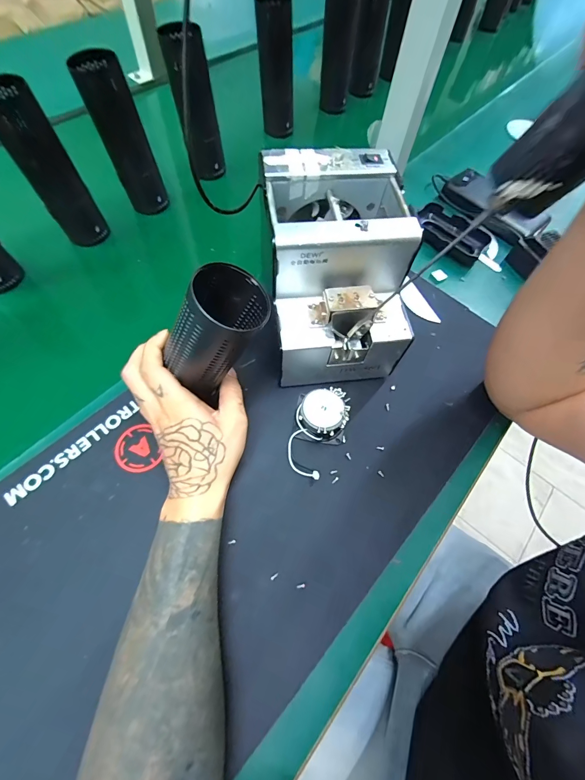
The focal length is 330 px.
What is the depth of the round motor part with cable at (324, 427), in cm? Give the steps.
Edges: (331, 388), (304, 477)
Real span ≈ 9.2 cm
Apparent span = sqrt((331 - 304)^2 + (477 - 388)^2) = 93 px
Depth = focal length * real span / apparent span = 330 * 9.2 / 93 = 32.6 cm
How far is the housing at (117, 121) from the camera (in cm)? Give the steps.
Edges: (85, 49), (158, 214)
Real span ≈ 23.4 cm
Apparent span = sqrt((158 - 85)^2 + (214 - 49)^2) = 180 px
Depth = focal length * real span / apparent span = 330 * 23.4 / 180 = 42.9 cm
